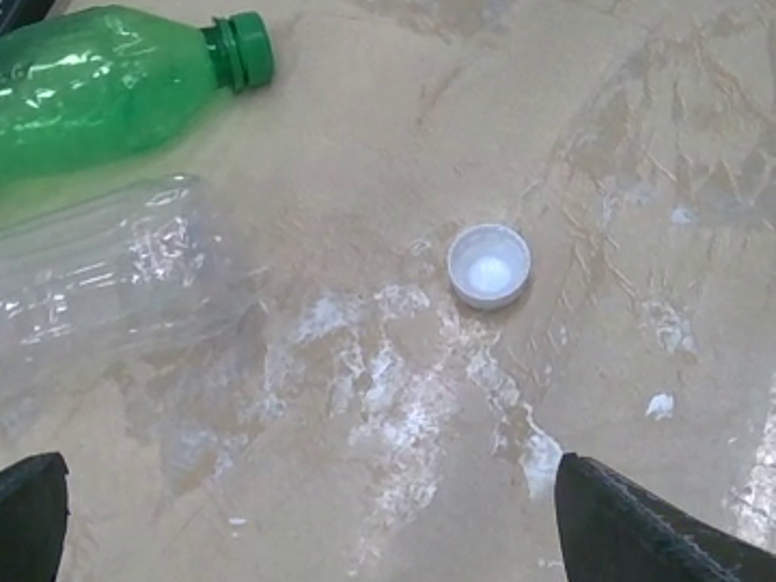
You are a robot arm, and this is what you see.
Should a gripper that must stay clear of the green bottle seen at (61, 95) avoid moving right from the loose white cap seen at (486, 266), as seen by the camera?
no
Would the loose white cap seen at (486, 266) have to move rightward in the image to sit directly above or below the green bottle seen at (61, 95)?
no
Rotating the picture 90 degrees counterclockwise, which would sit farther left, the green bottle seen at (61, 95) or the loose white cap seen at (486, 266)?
the green bottle
